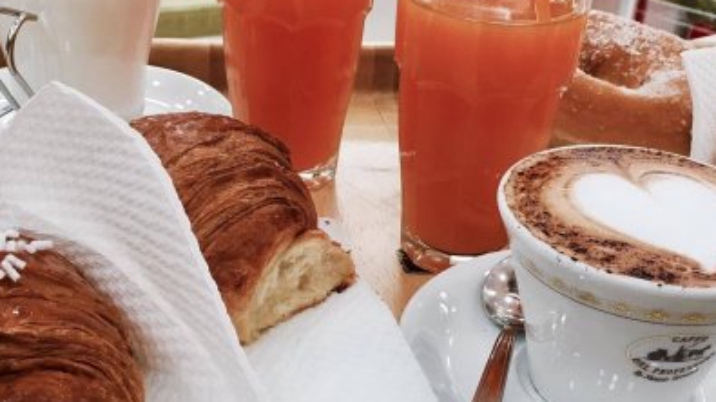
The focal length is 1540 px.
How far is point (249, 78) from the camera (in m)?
0.66
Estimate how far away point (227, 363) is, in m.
0.47
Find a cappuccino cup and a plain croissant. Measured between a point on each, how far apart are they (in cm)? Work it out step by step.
Cappuccino cup: at (640, 276), depth ≈ 46.8 cm
Plain croissant: at (249, 218), depth ≈ 52.3 cm
Offset in the image plane ≈ 12.5 cm
Depth offset = 52.3 − 46.8 = 5.5 cm
Distance = √(offset in the image plane² + depth offset²) = √(12.5² + 5.5²) = 13.7 cm
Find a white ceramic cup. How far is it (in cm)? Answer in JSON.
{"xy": [629, 330], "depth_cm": 48.2}
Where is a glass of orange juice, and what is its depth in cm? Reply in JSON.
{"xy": [479, 64], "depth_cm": 59.4}
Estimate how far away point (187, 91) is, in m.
0.73
